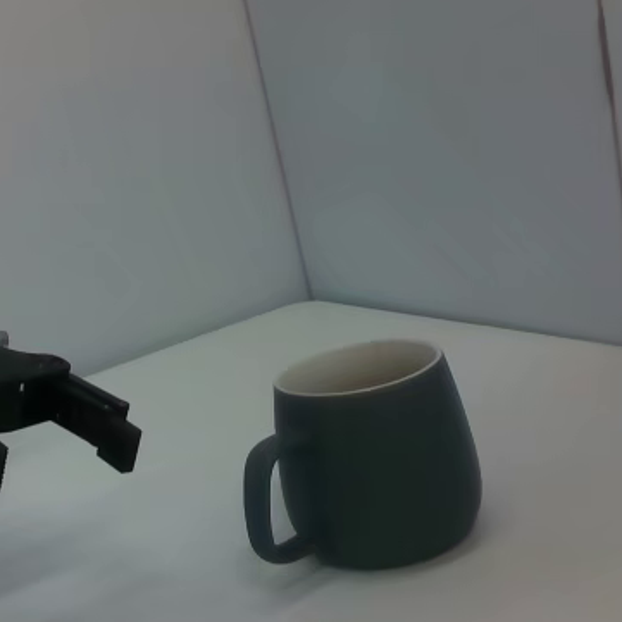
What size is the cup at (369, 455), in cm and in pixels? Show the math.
Physical span ≈ 10.5 cm
Opposite edges: (248, 455), (476, 455)
Apparent span = 476 - 248 = 228 px
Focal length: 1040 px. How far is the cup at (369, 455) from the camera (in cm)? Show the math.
Depth = focal length * physical span / apparent span = 1040 * 10.5 / 228 = 47.9 cm
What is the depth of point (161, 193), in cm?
94.7
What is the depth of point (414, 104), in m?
0.781
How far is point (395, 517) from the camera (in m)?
0.468
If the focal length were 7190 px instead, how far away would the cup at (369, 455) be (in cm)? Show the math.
Depth = focal length * physical span / apparent span = 7190 * 10.5 / 228 = 331.1 cm
